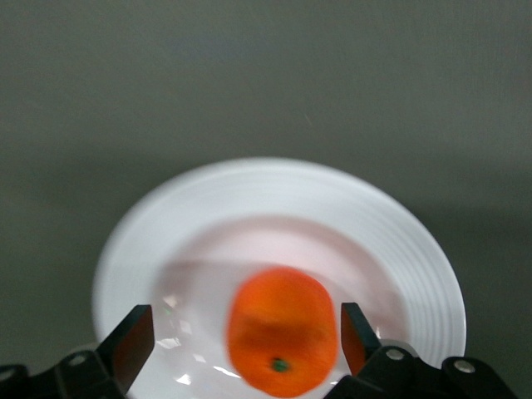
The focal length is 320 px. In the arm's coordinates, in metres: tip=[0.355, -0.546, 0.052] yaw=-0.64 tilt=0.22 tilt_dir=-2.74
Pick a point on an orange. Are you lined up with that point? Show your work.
Orange: pixel (283, 332)
Going straight down, the gripper lands at: (252, 308)
Gap right in the image ≈ 0.017 m
Gap up in the image ≈ -0.008 m
Image right, in the arm's axes = (cos(yaw), sin(yaw)) = (cos(-0.64), sin(-0.64)) = (0.802, -0.597)
Image up, in the arm's axes = (-sin(yaw), cos(yaw)) = (0.597, 0.802)
Move = gap right · image right + gap up · image up = 0.017 · (0.802, -0.597) + (-0.008) · (0.597, 0.802) = (0.009, -0.017) m
Target = tip + move = (0.355, -0.546) + (0.009, -0.017) = (0.364, -0.563) m
Distance to move = √(0.009² + (-0.017)²) = 0.019 m
Lined up (within 0.02 m)? 0.019 < 0.02, so yes
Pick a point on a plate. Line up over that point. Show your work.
Plate: pixel (400, 248)
Going straight down, the gripper lands at: (252, 308)
Gap right in the image ≈ 0.083 m
Gap up in the image ≈ 0.028 m
Image right, in the arm's axes = (cos(yaw), sin(yaw)) = (cos(-0.64), sin(-0.64)) = (0.802, -0.597)
Image up, in the arm's axes = (-sin(yaw), cos(yaw)) = (0.597, 0.802)
Move = gap right · image right + gap up · image up = 0.083 · (0.802, -0.597) + 0.028 · (0.597, 0.802) = (0.083, -0.027) m
Target = tip + move = (0.355, -0.546) + (0.083, -0.027) = (0.438, -0.573) m
Distance to move = √(0.083² + (-0.027)²) = 0.087 m
Lined up to begin with (within 0.02 m)? 0.087 ≥ 0.02, so no
